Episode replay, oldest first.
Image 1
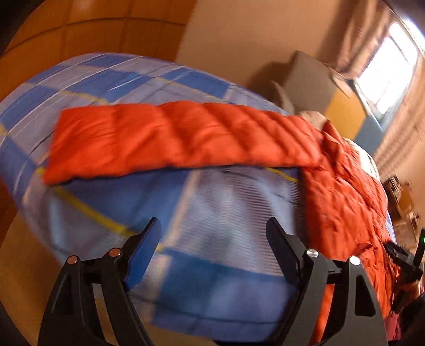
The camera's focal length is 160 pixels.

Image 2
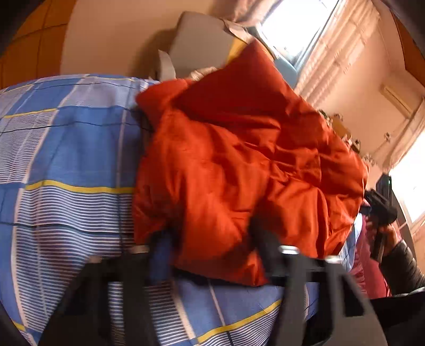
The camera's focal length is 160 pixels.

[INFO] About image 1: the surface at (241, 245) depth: 134mm.
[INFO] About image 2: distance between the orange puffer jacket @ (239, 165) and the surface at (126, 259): 97mm.
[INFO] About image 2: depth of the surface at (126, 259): 64mm.
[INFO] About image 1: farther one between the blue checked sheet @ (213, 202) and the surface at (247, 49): The surface at (247, 49).
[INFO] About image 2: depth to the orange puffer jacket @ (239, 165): 122mm.
